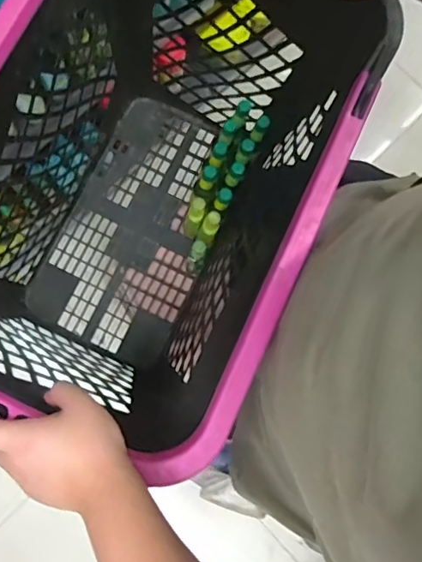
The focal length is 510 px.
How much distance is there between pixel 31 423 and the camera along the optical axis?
0.42 metres

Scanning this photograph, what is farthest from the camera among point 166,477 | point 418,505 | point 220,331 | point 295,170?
point 295,170

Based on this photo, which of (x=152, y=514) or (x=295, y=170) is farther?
(x=295, y=170)

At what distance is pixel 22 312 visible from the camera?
0.87 m

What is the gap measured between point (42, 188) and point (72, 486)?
0.55m

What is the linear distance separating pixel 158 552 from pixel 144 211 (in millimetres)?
634

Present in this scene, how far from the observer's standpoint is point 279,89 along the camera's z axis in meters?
0.75

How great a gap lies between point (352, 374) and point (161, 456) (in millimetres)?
208

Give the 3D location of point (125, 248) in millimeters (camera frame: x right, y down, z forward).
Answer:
(-156, -61, 915)

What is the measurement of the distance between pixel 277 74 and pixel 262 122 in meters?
0.07

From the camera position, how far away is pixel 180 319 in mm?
889

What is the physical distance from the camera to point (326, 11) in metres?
0.64

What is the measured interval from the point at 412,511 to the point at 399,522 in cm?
1.0

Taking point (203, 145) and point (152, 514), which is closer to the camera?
point (152, 514)

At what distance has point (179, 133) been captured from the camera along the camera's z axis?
94.2 centimetres

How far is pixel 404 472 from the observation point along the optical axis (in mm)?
252

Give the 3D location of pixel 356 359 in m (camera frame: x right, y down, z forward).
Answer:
(0.084, 0.044, 0.319)

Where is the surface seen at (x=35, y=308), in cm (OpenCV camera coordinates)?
(-30.4, 4.5, 87.4)

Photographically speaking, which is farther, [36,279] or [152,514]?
[36,279]

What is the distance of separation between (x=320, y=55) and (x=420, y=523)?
590 mm

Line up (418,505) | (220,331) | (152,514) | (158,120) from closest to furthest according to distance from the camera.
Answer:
(418,505), (152,514), (220,331), (158,120)

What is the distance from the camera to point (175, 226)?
3.044 feet

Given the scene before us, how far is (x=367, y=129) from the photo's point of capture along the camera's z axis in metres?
1.70
